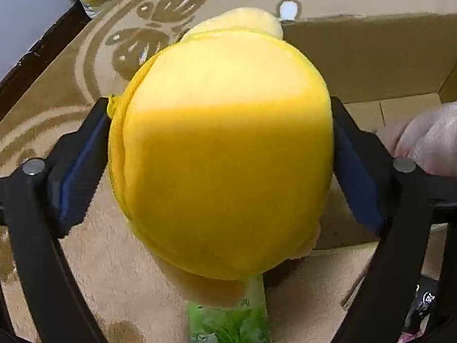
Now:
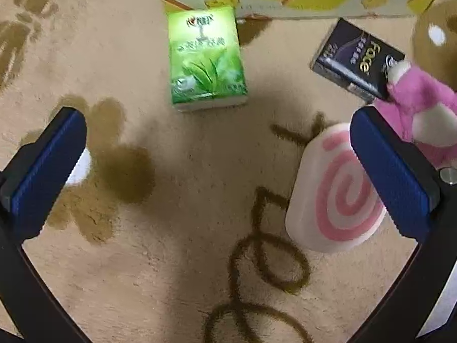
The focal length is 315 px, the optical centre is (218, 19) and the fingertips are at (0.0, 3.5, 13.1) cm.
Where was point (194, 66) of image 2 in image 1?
[216, 325]
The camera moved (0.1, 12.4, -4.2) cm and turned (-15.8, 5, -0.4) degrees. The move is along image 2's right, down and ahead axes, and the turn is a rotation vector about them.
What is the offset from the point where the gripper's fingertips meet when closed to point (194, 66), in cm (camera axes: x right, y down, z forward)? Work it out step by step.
Same point in image 1: (216, 325)
Lens distortion: too large to triangulate
Depth by eye ≈ 22.2 cm
Right of the camera = (x - centre x) * depth / focal length = (194 - 218) * 22.2 / 315 = -1.7 cm
Down from the camera = (y - centre y) * depth / focal length = (66 - 19) * 22.2 / 315 = 3.3 cm
Offset = (right, down, depth) - fingertips = (-1.7, 3.3, 22.2) - (0.0, 3.5, 13.1) = (-1.7, -0.2, 9.1) cm
Between the fingers? no
